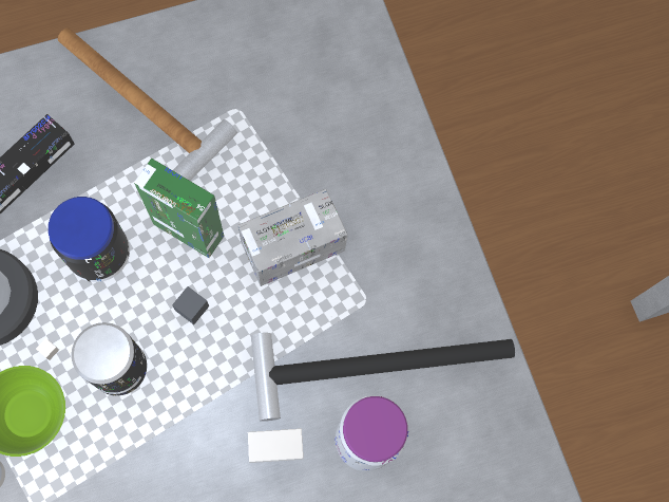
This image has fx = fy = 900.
<question>Is the hammer at pixel (153, 110) less than 2 m out from the lens?
A: No B: Yes</question>
<answer>B</answer>
<question>Is point (577, 94) less than 1.1 m out from the lens?
A: No B: Yes</question>
<answer>A</answer>
<question>Is point (13, 394) less than 2 m out from the lens?
A: No B: Yes</question>
<answer>B</answer>
